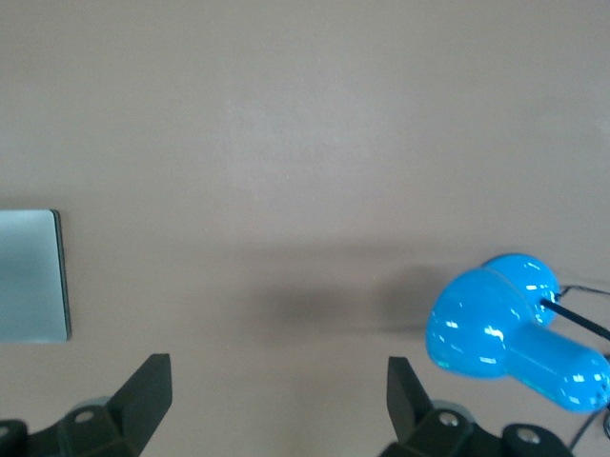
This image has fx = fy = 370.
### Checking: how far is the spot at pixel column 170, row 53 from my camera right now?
I'd say 53.2 centimetres.

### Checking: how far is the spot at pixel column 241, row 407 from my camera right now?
I'd say 60.2 centimetres.

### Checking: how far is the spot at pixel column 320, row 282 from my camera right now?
I'd say 57.4 centimetres.

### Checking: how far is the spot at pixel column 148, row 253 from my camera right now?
I'd say 57.0 centimetres.

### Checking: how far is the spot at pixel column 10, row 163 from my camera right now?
I'd say 55.5 centimetres.

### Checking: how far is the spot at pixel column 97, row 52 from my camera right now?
I'd say 53.3 centimetres.

